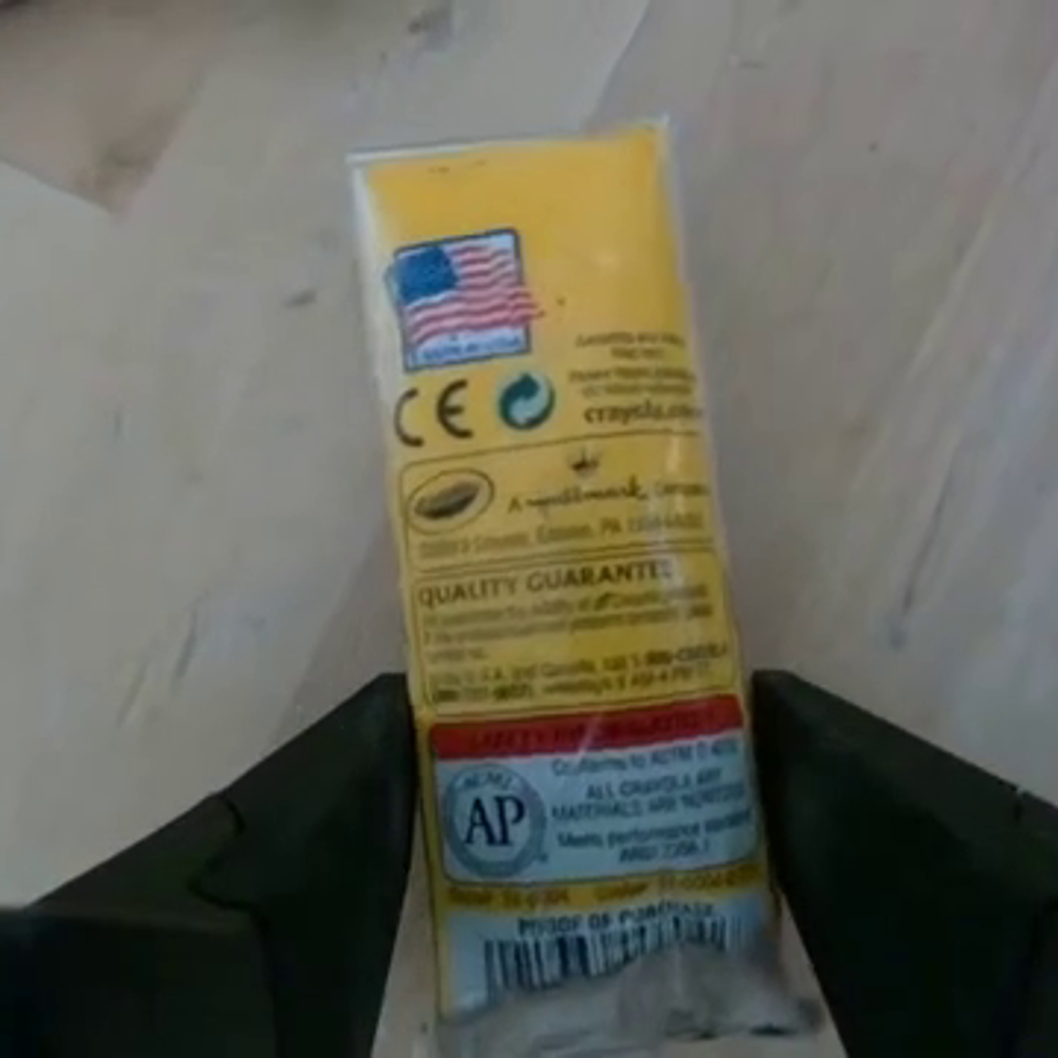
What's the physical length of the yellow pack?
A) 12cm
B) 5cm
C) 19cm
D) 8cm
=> D
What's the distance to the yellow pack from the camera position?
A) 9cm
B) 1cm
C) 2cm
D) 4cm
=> A
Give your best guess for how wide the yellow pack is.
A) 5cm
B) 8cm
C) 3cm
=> C
